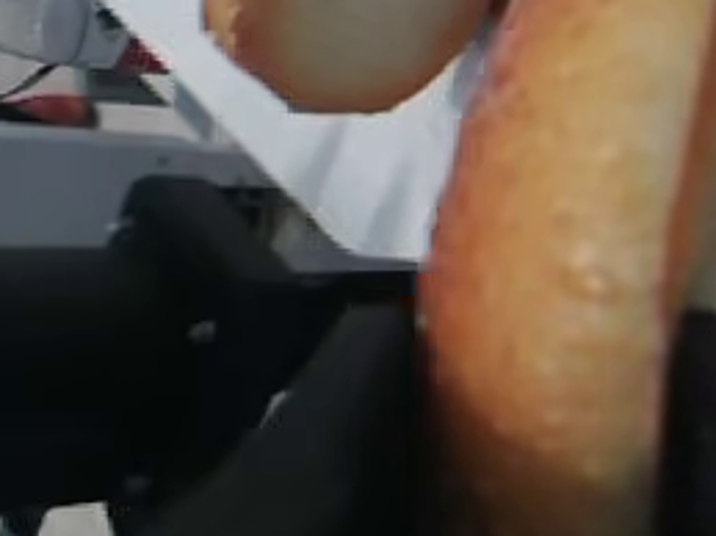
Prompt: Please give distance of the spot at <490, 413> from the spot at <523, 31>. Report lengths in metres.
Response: 0.03 metres

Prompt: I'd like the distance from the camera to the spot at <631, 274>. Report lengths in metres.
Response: 0.10 metres

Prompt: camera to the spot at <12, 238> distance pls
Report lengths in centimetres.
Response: 106 centimetres

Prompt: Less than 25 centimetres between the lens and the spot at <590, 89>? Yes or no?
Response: yes

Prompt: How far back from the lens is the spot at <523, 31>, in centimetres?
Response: 11 centimetres

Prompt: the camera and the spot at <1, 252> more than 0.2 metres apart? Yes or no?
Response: yes

